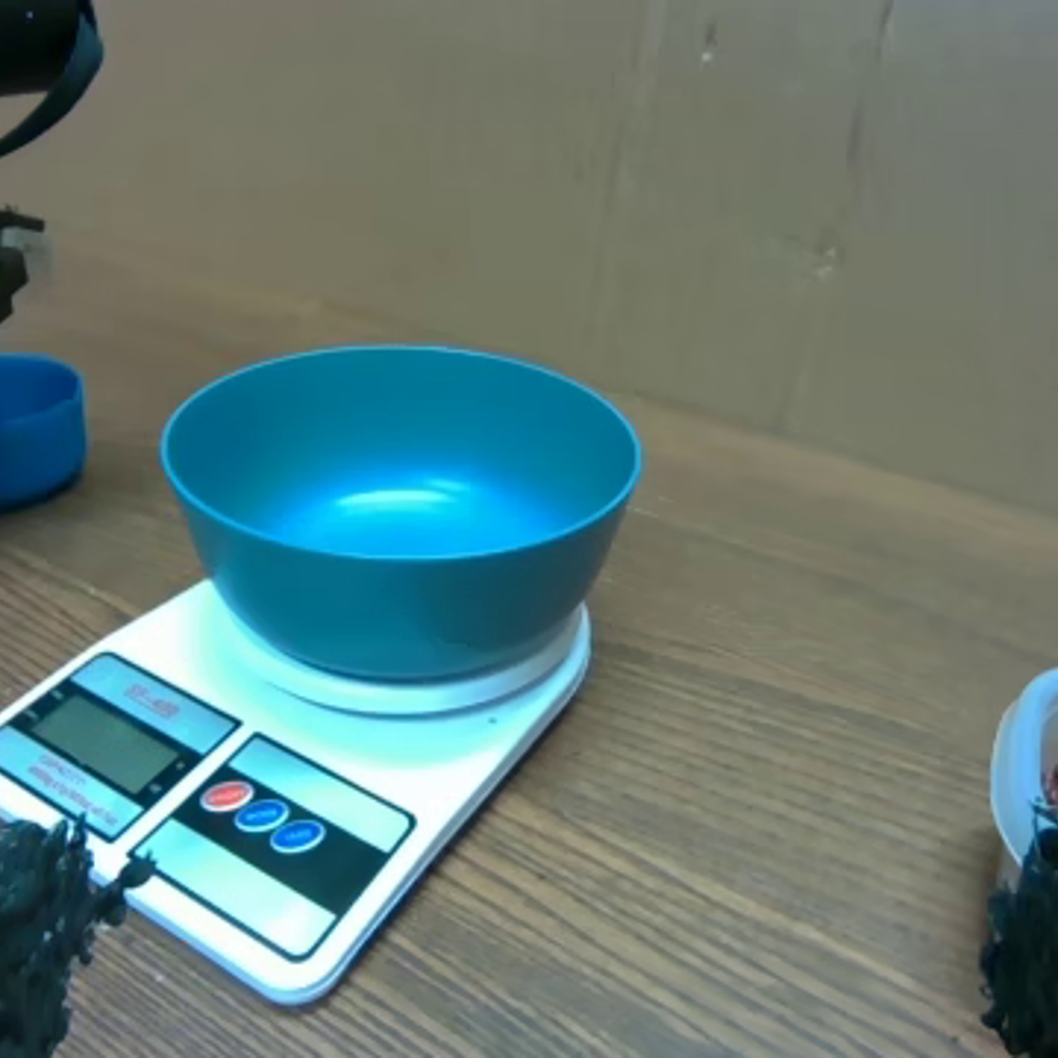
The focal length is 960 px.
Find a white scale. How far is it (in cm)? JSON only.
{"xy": [292, 780], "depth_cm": 30.5}
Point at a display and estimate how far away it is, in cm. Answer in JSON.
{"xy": [110, 747], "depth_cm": 31.1}
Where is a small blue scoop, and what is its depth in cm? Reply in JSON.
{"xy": [24, 427], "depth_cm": 43.5}
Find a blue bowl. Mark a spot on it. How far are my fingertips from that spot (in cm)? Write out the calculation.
Where the fingertips would meet: pixel (554, 875), depth ~ 9.5 cm
Blue bowl: pixel (404, 474), depth ~ 42.1 cm
Forward = object depth - fingertip depth = 42.1 - 9.5 = 32.6 cm
Right of the fingertips ~ -6.7 cm
Down from the fingertips ~ -5.7 cm
Distance = sqrt(forward**2 + right**2 + down**2) = sqrt(32.6**2 + (-6.7)**2 + (-5.7)**2) = 33.8 cm
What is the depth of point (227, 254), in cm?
80.1
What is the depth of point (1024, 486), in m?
0.575
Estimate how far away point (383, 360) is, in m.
0.408
